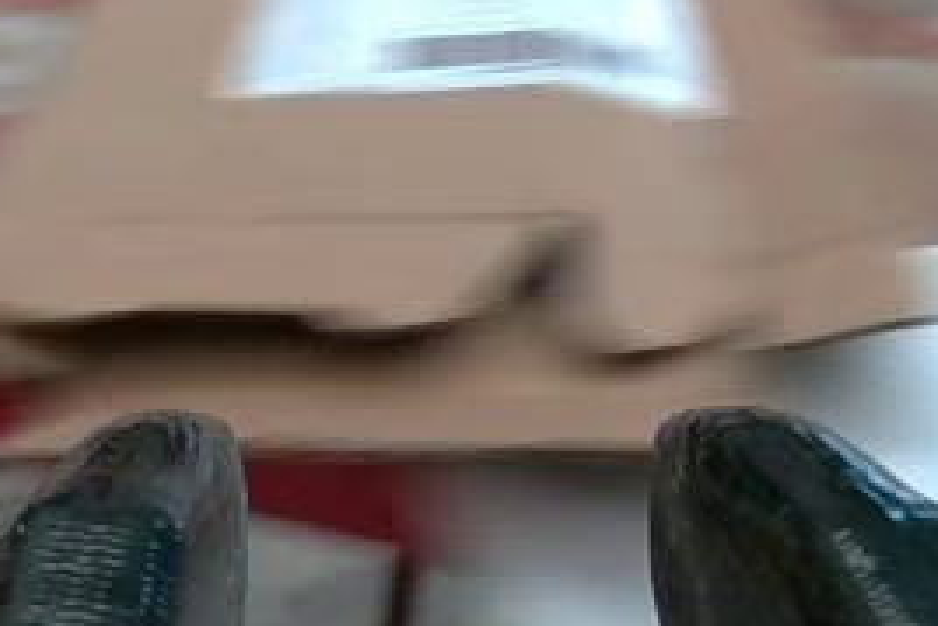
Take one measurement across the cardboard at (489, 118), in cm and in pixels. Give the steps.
Physical span ≈ 16.0 cm
Endpoints: (33, 118), (848, 118)
Span in pixels = 848 - 33 = 815 px
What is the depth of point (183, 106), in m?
0.288
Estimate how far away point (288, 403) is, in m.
0.212
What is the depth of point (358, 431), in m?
0.204
